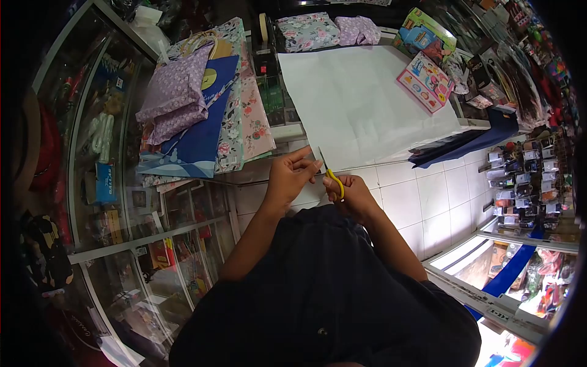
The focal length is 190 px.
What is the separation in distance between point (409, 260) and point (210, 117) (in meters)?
0.549

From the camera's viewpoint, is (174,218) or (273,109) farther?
(174,218)

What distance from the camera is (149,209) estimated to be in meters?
0.592

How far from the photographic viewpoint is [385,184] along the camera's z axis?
1464mm

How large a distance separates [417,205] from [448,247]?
0.668 meters

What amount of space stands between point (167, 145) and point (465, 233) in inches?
97.25

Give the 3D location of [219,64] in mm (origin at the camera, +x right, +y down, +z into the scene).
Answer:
(-217, -311, 400)

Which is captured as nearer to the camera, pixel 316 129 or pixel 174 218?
pixel 316 129

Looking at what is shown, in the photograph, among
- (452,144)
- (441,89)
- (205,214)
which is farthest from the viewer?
(205,214)

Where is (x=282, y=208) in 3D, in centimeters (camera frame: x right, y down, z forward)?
(-3.4, 5.3, 34.8)

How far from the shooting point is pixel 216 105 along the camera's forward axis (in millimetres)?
387

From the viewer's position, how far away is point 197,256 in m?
0.807

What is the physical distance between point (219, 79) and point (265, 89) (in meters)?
0.250

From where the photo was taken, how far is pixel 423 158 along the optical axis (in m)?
1.085

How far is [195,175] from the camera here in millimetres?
368

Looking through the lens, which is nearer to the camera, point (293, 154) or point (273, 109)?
point (293, 154)

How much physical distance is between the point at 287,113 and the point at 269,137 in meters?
0.245

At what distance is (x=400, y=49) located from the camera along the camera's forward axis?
1.361 ft

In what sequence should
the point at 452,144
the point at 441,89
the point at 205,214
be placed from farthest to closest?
the point at 205,214, the point at 452,144, the point at 441,89

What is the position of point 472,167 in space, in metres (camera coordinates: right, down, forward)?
(1.959, -0.145, 1.448)

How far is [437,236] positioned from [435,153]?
1023 millimetres

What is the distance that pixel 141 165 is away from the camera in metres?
0.368

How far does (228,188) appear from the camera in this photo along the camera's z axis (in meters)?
1.277
